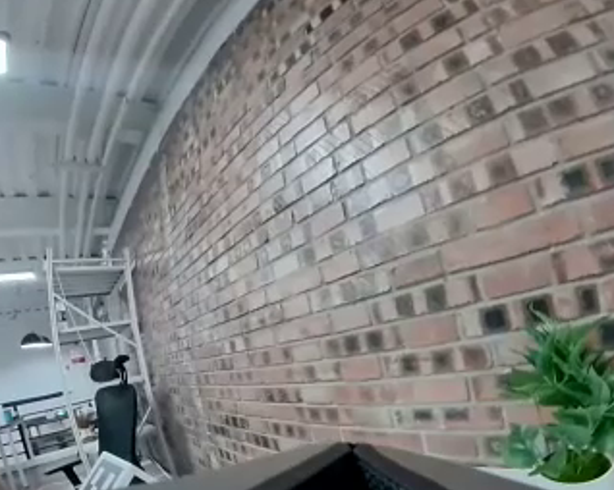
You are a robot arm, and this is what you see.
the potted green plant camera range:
201 mm.
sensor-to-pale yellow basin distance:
Not in frame.
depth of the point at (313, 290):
734 mm.
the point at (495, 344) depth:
411 mm.
